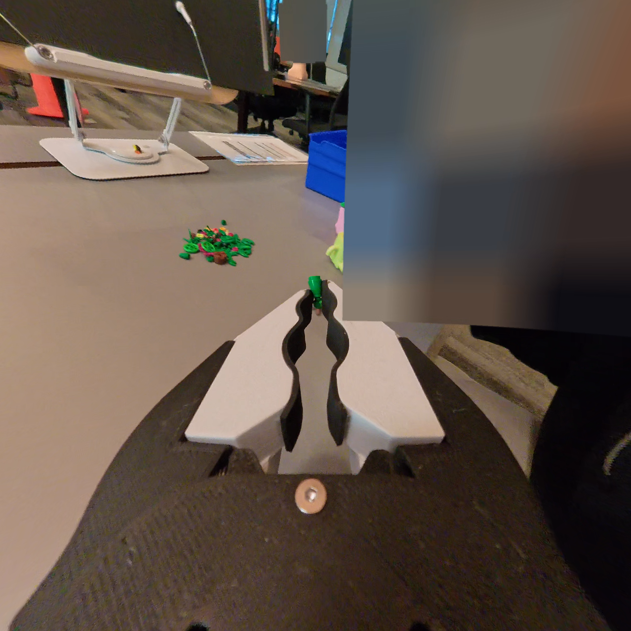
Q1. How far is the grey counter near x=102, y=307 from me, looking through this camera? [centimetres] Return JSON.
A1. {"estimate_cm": 25.0}

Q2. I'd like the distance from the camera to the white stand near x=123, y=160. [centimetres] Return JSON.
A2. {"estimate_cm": 45.8}

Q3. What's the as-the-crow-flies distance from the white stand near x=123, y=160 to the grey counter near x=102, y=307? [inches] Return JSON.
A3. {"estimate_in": 14.1}

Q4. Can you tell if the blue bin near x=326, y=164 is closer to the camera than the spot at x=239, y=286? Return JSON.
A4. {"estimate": false}

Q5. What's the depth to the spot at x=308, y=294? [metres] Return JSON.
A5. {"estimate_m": 0.123}

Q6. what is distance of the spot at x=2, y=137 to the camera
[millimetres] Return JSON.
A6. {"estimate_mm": 421}

